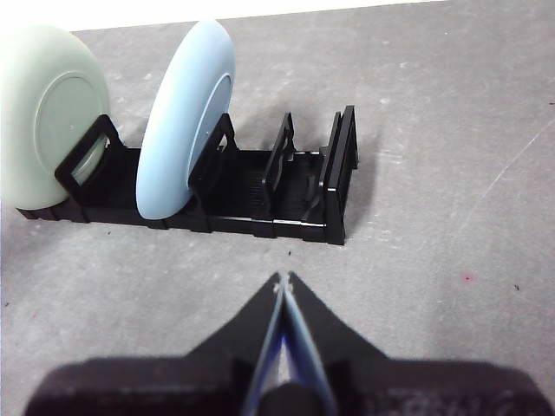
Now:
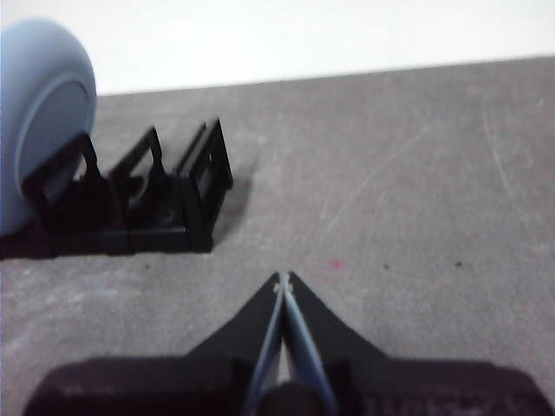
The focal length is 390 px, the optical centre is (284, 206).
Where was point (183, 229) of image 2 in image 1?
[322, 224]
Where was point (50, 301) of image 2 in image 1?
[216, 277]
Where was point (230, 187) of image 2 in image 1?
[355, 167]
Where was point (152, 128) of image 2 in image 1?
[288, 113]
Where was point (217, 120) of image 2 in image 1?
[352, 109]
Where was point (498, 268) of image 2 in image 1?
out of view
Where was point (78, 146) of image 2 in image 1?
[221, 127]
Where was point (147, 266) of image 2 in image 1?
[290, 253]
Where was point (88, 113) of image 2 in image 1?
[228, 96]
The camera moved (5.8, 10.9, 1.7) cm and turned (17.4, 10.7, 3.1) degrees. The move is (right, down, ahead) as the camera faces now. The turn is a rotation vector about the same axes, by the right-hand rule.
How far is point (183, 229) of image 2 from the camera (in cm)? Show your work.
In image 1: (322, 224)
Lens distortion: small
With the camera's turn undone = (322, 224) rotated by (-17.4, -10.7, -3.1) degrees = (253, 348)
Disparity in y = 348 - 229 = 119 px
Pixels from centre = 348 - 206 = 142 px
Depth = (focal length * move down - pixels from centre * move ahead) / disparity = (390 * 10.9 - 142 * 1.7) / 119 = (4251 - 241.4) / 119 = 4009.6 / 119 = 33.7 cm
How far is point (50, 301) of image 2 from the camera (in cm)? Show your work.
In image 1: (216, 277)
Lens distortion: small
With the camera's turn undone = (216, 277) rotated by (-17.4, -10.7, -3.1) degrees = (132, 426)
Disparity in y = 426 - 301 = 125 px
Pixels from centre = 426 - 206 = 220 px
Depth = (focal length * move down - pixels from centre * move ahead) / disparity = (390 * 10.9 - 220 * 1.7) / 125 = (4251 - 374) / 125 = 3877 / 125 = 31.0 cm
